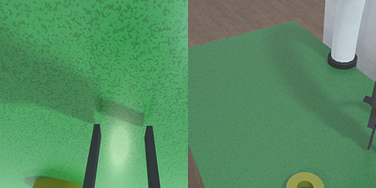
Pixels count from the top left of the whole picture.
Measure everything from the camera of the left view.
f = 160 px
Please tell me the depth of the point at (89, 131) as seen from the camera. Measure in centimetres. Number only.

13.0

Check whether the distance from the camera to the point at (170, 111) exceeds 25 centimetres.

no

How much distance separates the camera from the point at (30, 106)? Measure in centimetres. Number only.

12.0

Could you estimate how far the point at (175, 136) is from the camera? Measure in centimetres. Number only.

11.6

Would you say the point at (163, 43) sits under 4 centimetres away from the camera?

no

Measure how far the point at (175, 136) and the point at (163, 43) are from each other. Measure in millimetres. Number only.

78

